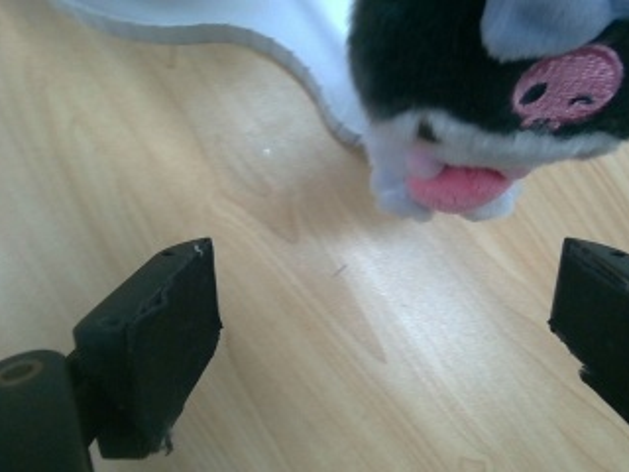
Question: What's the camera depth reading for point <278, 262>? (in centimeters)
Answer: roughly 20.3 cm

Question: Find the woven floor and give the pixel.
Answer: I can't spot any woven floor.

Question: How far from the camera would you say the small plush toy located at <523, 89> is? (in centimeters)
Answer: roughly 7.6 cm

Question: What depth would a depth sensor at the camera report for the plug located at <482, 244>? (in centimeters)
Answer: The camera can't see the plug from here.

